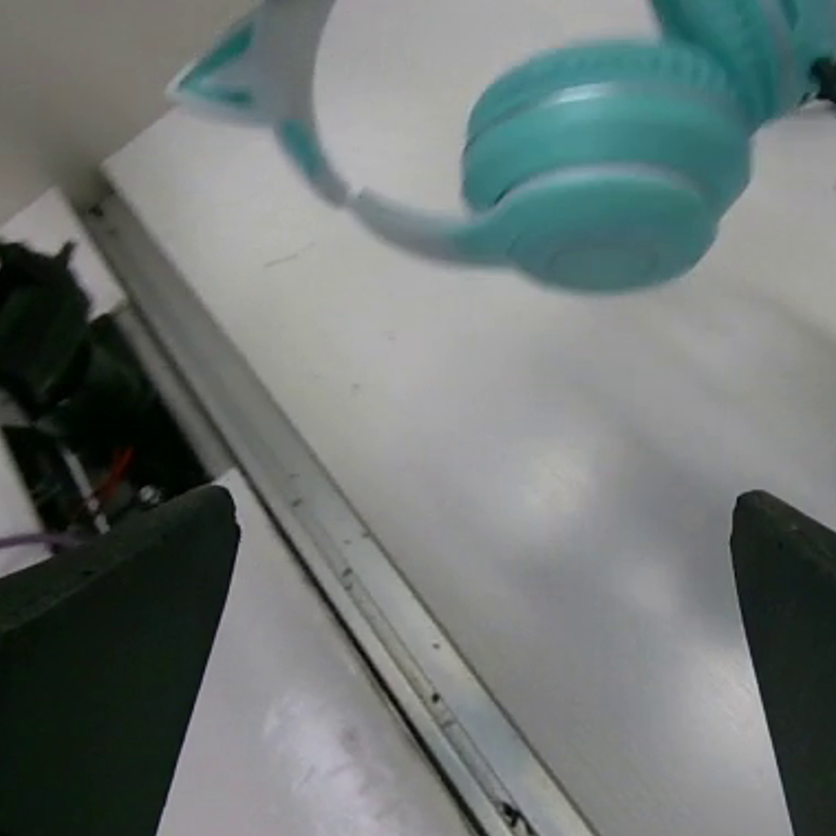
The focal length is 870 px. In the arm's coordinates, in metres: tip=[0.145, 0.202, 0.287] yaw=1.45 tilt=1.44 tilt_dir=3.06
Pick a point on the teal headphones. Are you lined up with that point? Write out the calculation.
Teal headphones: pixel (609, 146)
Spot straight below the gripper: (710, 762)
Error right in the picture ≈ 0.022 m (as if seen from straight overhead; perspective puts the point's pixel left of the landing spot)
Error up in the picture ≈ 0.118 m
Picture right, in the arm's axes = (cos(yaw), sin(yaw)) = (cos(1.45), sin(1.45)) = (0.121, 0.993)
Picture up, in the arm's axes = (-sin(yaw), cos(yaw)) = (-0.993, 0.121)
Move = error right · picture right + error up · picture up = 0.022 · (0.121, 0.993) + 0.118 · (-0.993, 0.121) = (-0.115, 0.036) m
Goal = tip + move = (0.145, 0.202) + (-0.115, 0.036) = (0.030, 0.238) m
Distance to move = √((-0.115)² + 0.036²) = 0.121 m
Lined up (within 0.02 m)? 0.121 ≥ 0.02, so no
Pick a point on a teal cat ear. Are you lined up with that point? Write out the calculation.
Teal cat ear: pixel (221, 82)
Spot straight below the gripper: (710, 762)
Error right in the picture ≈ -0.119 m
Error up in the picture ≈ 0.201 m
Picture right, in the arm's axes = (cos(yaw), sin(yaw)) = (cos(1.45), sin(1.45)) = (0.121, 0.993)
Picture up, in the arm's axes = (-sin(yaw), cos(yaw)) = (-0.993, 0.121)
Move = error right · picture right + error up · picture up = -0.119 · (0.121, 0.993) + 0.201 · (-0.993, 0.121) = (-0.214, -0.094) m
Goal = tip + move = (0.145, 0.202) + (-0.214, -0.094) = (-0.069, 0.108) m
Distance to move = √((-0.214)² + (-0.094)²) = 0.234 m
Lined up (within 0.02 m)? 0.234 ≥ 0.02, so no
